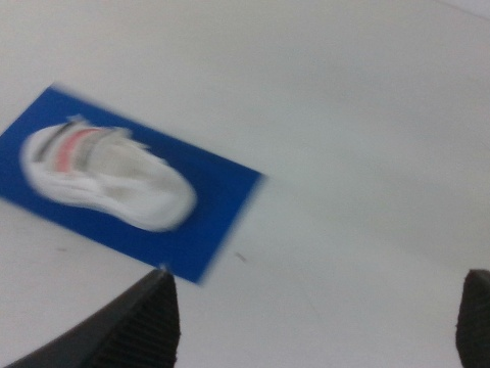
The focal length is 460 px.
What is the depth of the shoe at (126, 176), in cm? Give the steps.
Actual size: about 12.8 cm
Edges: (24, 143), (196, 199)
Apparent size = sqrt((196 - 24)^2 + (199 - 143)^2) = 181 px
Depth = focal length * actual size / apparent size = 460 * 12.8 / 181 = 32.5 cm
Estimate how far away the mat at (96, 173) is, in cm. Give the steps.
Actual size: about 19.9 cm
Edges: (2, 134), (228, 228)
Apparent size = sqrt((228 - 2)^2 + (228 - 134)^2) = 245 px
Depth = focal length * actual size / apparent size = 460 * 19.9 / 245 = 37.4 cm
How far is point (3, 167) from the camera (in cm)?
35.4
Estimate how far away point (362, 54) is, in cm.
46.0
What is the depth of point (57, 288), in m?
0.307
